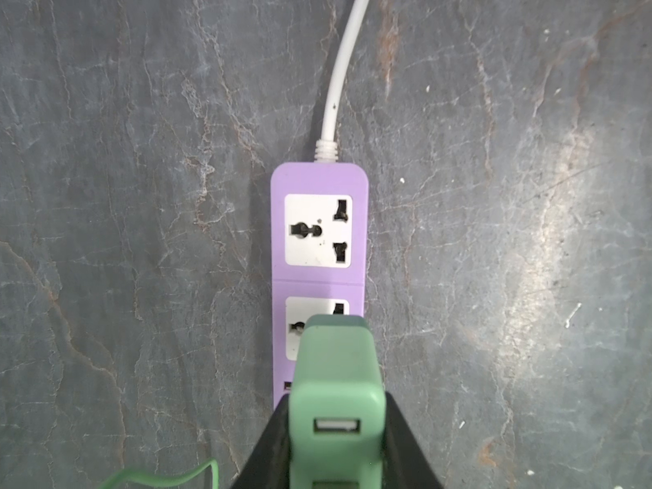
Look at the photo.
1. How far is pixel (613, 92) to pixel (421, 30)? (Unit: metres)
About 0.102 metres, straight-line.
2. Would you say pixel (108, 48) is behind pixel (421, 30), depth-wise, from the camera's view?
Yes.
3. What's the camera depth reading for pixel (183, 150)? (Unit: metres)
Close to 0.174 metres.
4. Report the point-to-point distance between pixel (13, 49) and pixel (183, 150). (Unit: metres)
I get 0.124 metres.
